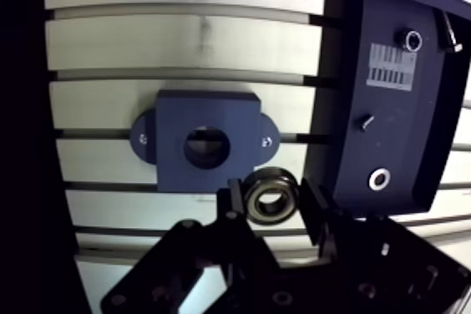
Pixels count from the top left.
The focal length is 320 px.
Prompt: If every pixel's x is replaced by image width minus x, does the bearing @ (270, 185) then sit to the left or right of the barcode label @ (389, 66)?
A) left
B) right
Response: B) right

Prompt: If the robot must leave behind whichever item appears nearer the bottom of the photo, which of the short screw @ (363, 122) or the barcode label @ (389, 66) does it take?
A) the short screw
B) the barcode label
Response: B) the barcode label

Prompt: Scanning this photo from bottom to top, which do you reach first, the bright washer @ (379, 179) or the barcode label @ (389, 66)?
A) the bright washer
B) the barcode label
Response: A) the bright washer

Prompt: Suppose the housing @ (173, 125) leans over sideways onto the bearing @ (270, 185). Which side of the housing @ (173, 125) should be propped, left or right, camera's view?
A) right
B) left
Response: A) right

